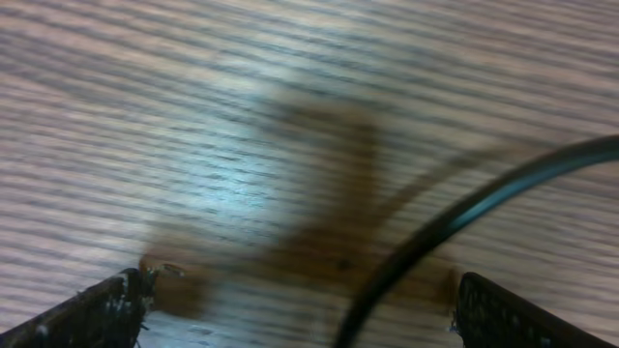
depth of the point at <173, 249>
9.8 centimetres
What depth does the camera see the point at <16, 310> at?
9.9 centimetres
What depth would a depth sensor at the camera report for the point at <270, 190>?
9.6 centimetres
